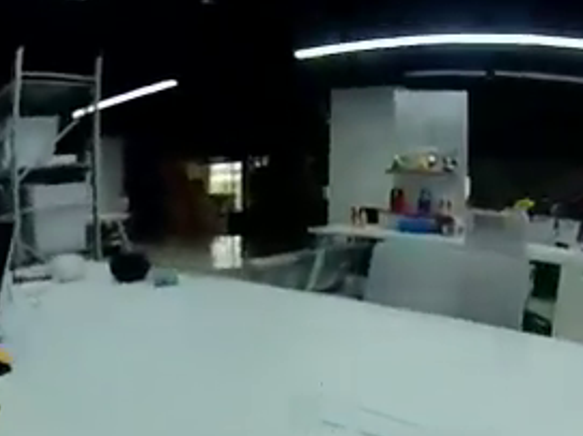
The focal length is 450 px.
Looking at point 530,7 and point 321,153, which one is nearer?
point 530,7

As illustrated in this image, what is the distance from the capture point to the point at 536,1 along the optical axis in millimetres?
2817

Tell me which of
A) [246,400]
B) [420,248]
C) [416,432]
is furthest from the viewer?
[420,248]

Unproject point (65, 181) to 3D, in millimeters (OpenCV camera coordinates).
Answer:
(-1472, -307, 2761)

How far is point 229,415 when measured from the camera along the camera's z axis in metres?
0.537

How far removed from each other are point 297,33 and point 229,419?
164.02 inches

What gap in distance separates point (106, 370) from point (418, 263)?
895 mm

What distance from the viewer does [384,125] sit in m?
5.442

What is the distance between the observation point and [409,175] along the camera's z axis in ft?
13.744

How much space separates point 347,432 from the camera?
19.68 inches

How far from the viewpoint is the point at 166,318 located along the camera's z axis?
97.5cm

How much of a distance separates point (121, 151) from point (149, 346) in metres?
5.250

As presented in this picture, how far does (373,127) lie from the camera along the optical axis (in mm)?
5511

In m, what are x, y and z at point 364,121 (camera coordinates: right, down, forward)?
(0.902, -1.231, 5.557)

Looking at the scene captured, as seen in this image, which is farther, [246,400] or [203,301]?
[203,301]

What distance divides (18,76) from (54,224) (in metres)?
0.982

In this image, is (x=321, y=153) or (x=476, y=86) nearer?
(x=476, y=86)

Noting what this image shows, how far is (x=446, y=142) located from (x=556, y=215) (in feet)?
5.404

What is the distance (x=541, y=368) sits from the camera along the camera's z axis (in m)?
0.708

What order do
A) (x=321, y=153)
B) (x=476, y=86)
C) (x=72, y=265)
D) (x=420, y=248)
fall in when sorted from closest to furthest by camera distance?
(x=420, y=248) → (x=72, y=265) → (x=476, y=86) → (x=321, y=153)

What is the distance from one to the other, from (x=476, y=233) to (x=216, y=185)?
3.418 metres

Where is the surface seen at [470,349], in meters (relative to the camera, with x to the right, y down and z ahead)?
(0.354, 0.241, 0.816)

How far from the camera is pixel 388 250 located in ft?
4.331
